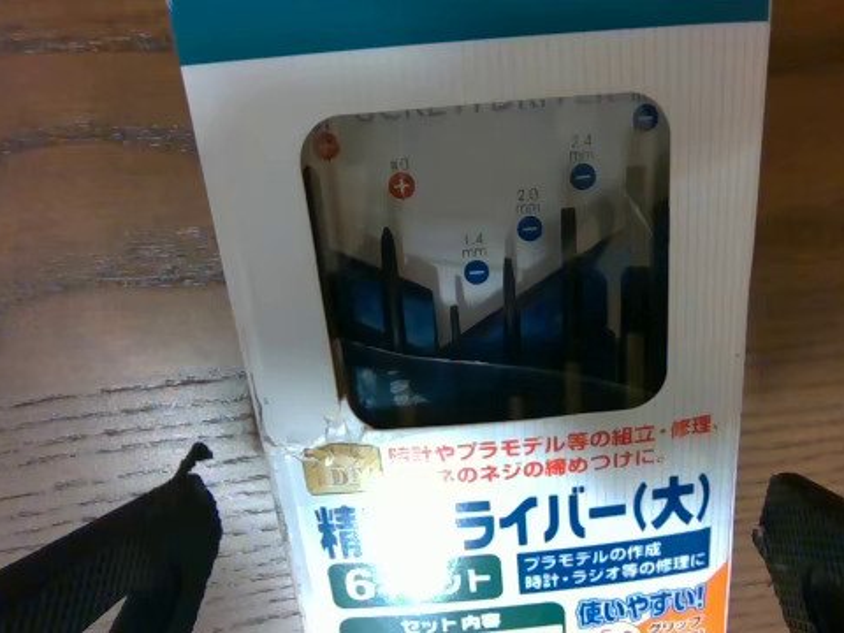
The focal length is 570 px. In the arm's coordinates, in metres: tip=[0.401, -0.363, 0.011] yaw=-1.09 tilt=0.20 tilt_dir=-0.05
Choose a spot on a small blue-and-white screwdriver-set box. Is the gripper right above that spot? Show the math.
Small blue-and-white screwdriver-set box: at (479, 159)
Spot straight below the gripper: (482, 523)
Gap right in the image ≈ -0.001 m
Gap up in the image ≈ 0.058 m
Image right, in the arm's axes = (cos(yaw), sin(yaw)) = (cos(-1.09), sin(-1.09)) = (0.462, -0.887)
Image up, in the arm's axes = (-sin(yaw), cos(yaw)) = (0.887, 0.462)
Move = gap right × image right + gap up × image up = -0.001 × (0.462, -0.887) + 0.058 × (0.887, 0.462) = (0.051, 0.028) m
Goal = tip + move = (0.401, -0.363) + (0.051, 0.028) = (0.452, -0.335) m
Distance to move = √(0.051² + 0.028²) = 0.058 m
Lined up (within 0.02 m)? 0.058 ≥ 0.02, so no
